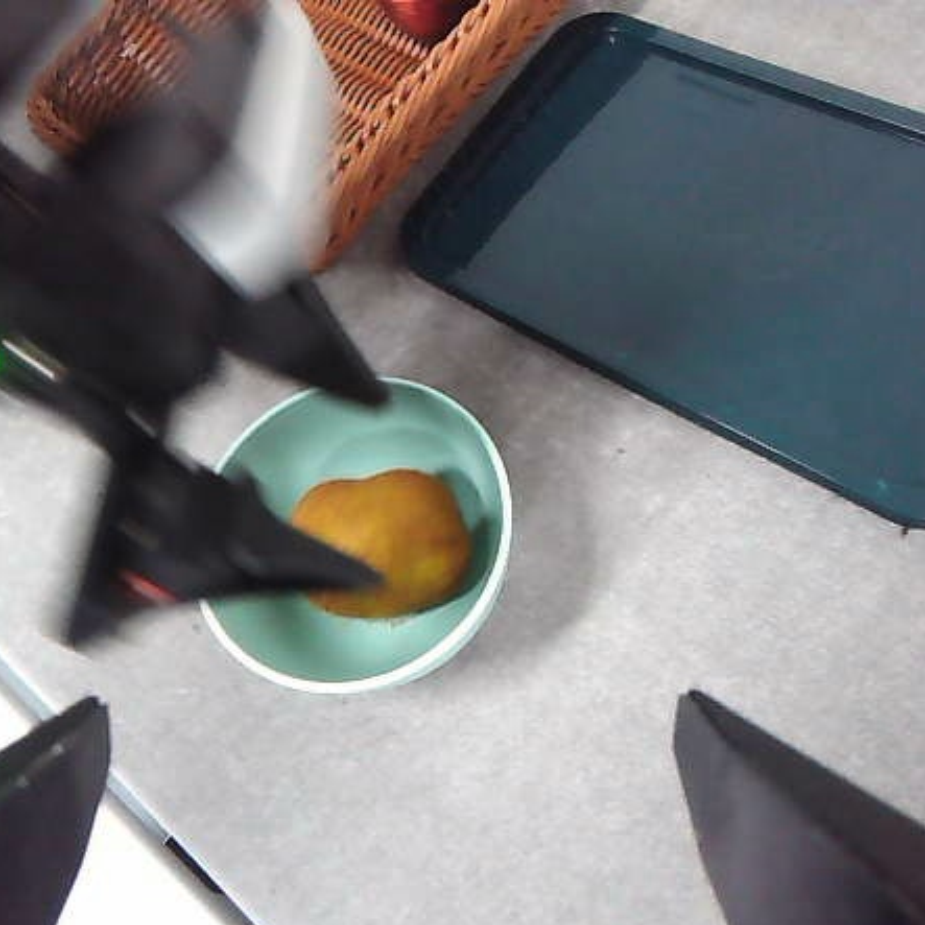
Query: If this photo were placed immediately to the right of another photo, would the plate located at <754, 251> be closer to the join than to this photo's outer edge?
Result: No.
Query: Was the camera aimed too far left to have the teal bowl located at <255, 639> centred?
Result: No.
